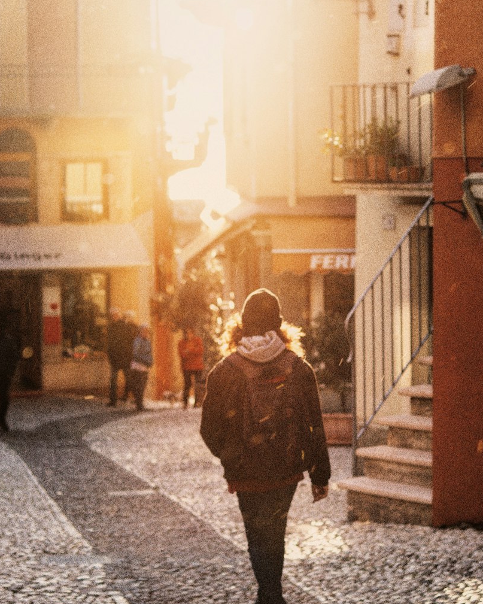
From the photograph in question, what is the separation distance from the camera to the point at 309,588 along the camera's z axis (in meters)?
7.55

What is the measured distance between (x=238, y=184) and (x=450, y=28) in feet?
46.4

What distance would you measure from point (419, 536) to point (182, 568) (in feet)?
5.45

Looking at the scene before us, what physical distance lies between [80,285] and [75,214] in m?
1.47

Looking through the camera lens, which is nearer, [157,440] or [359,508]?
[359,508]

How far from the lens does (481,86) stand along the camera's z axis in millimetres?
9081

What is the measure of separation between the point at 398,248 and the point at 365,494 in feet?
6.65

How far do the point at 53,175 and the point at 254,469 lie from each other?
21465mm

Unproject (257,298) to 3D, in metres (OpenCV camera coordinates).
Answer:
(0.08, -0.02, 6.42)

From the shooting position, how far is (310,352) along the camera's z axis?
1615 centimetres

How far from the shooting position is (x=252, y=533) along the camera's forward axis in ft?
20.6

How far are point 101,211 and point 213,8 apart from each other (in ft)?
17.7

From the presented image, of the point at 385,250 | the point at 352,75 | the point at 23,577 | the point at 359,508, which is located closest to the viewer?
the point at 23,577

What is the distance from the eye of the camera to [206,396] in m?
6.21

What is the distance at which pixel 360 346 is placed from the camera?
1474cm

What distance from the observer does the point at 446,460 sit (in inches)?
366

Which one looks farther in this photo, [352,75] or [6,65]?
[6,65]

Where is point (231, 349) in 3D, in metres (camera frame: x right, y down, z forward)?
(-0.05, 0.23, 6.42)

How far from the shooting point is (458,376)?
30.3 ft

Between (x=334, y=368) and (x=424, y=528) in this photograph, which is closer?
(x=424, y=528)

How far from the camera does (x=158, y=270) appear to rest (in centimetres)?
2915

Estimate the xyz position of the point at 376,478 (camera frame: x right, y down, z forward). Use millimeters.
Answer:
(1028, 1341, 10049)

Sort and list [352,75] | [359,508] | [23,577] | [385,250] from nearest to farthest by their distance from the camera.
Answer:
[23,577] → [359,508] → [385,250] → [352,75]
